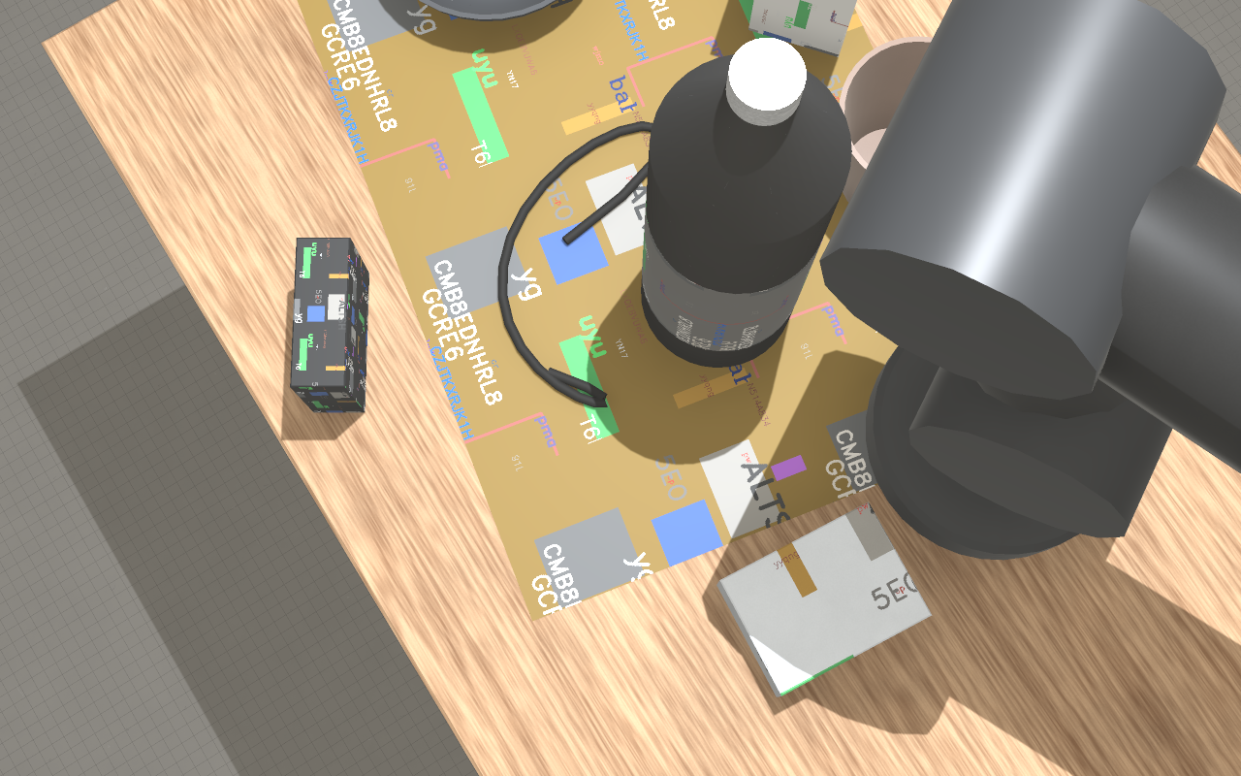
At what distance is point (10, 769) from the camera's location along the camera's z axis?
1617 millimetres

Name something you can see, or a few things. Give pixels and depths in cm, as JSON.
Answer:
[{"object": "bottle", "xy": [738, 201], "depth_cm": 66.0}]

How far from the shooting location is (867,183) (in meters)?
0.57

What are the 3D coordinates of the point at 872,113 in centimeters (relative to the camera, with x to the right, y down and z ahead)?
(14.4, -15.8, 90.9)

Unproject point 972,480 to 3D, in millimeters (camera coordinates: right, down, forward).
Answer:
(170, 45, 766)

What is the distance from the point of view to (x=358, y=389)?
2.871ft

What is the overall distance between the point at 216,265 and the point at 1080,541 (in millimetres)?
516

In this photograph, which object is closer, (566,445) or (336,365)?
(336,365)

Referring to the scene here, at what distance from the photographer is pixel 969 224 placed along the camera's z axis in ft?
1.74

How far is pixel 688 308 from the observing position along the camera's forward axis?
80.2cm

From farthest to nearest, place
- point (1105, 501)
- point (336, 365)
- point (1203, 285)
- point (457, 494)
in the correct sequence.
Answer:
point (457, 494) > point (336, 365) > point (1105, 501) > point (1203, 285)

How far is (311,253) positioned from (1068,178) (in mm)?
445

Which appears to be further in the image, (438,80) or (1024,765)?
(438,80)

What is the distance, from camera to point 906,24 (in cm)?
95.1

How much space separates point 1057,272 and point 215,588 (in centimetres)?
128.6

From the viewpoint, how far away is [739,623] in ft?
2.83

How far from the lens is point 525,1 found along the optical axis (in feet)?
3.08

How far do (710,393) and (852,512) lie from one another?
0.354 ft
